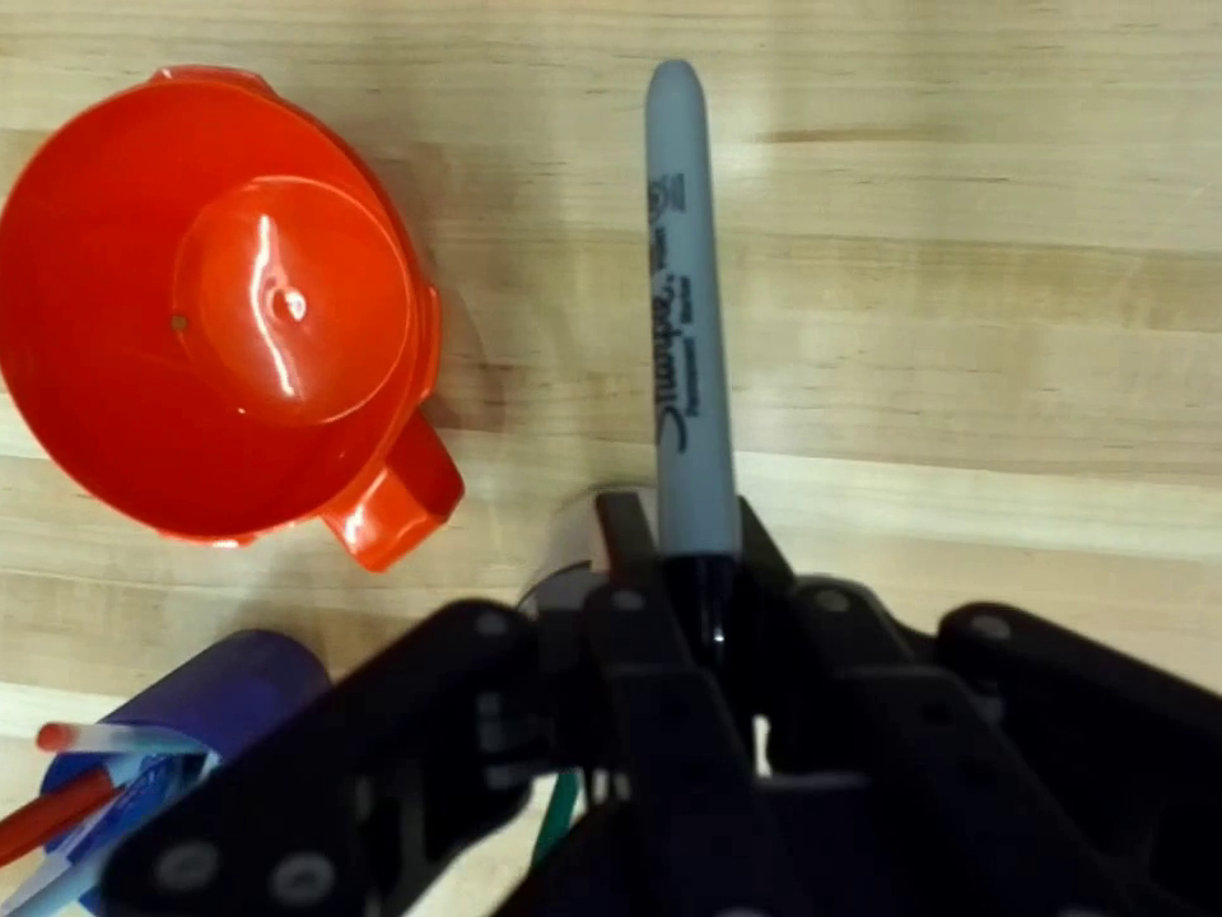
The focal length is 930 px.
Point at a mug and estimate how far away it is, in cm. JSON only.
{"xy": [87, 319], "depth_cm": 32.2}
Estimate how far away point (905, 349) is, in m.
0.327
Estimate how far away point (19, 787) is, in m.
0.434
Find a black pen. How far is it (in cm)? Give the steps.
Position in the image: (694, 307)
Edge pixels: (655, 405), (727, 399)
Size in pixels = sqrt((727 - 655)^2 + (405 - 399)^2) = 72 px
Actual size: about 1.3 cm
Depth = focal length * actual size / size in pixels = 930 * 1.3 / 72 = 16.8 cm
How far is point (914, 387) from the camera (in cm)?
33.0
